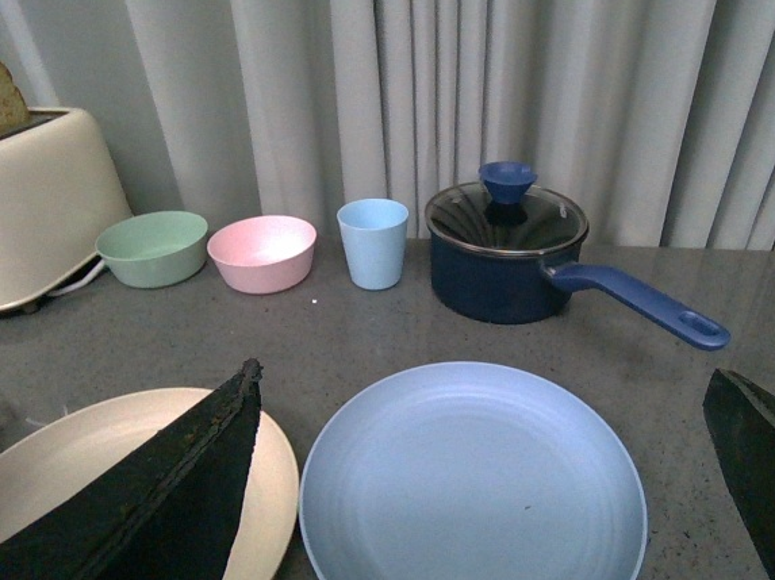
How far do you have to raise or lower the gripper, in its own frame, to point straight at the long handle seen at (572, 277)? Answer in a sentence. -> For the arm to point straight at the long handle seen at (572, 277), its up/down shift in the gripper frame is 17.7 centimetres down.
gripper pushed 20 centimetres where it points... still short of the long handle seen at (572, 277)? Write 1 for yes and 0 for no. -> 1
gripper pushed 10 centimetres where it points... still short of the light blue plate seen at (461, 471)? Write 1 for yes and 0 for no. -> 1
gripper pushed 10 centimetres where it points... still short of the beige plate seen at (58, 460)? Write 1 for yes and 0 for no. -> 1
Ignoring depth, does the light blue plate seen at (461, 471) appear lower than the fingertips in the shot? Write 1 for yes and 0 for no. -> 1.
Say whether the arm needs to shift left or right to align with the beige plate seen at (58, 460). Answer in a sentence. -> The side of the gripper that the beige plate seen at (58, 460) is on is the left.
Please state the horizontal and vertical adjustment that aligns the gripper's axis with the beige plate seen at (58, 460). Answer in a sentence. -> To line the gripper up with the beige plate seen at (58, 460) in its own frame, it should move 26.8 centimetres left and 23.3 centimetres down.
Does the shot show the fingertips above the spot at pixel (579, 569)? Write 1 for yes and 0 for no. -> 1.
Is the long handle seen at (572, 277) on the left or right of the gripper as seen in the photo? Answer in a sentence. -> The lateral correction needed for the long handle seen at (572, 277) is to the right.
